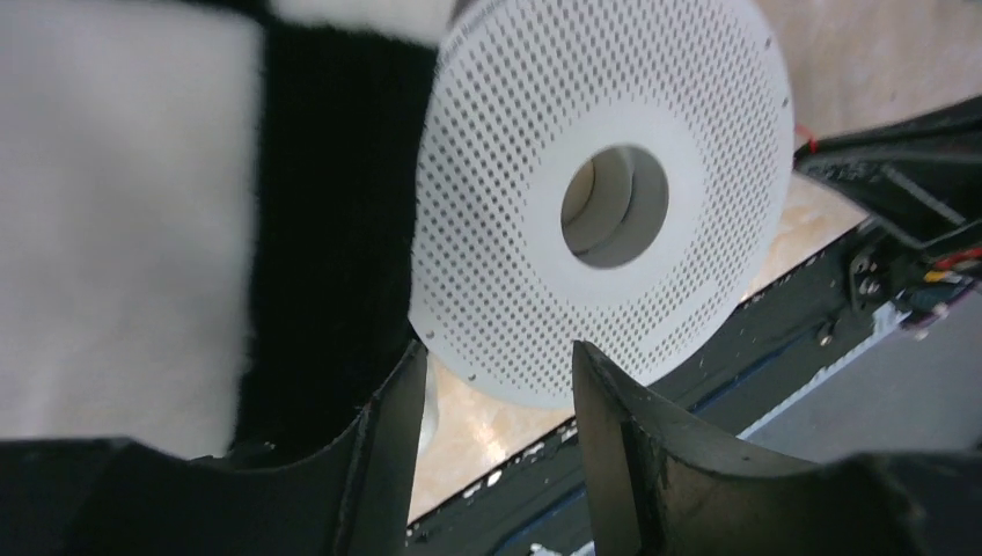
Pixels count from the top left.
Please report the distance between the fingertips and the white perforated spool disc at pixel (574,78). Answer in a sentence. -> Measured at the fingertips, my distance to the white perforated spool disc is 10.4cm.
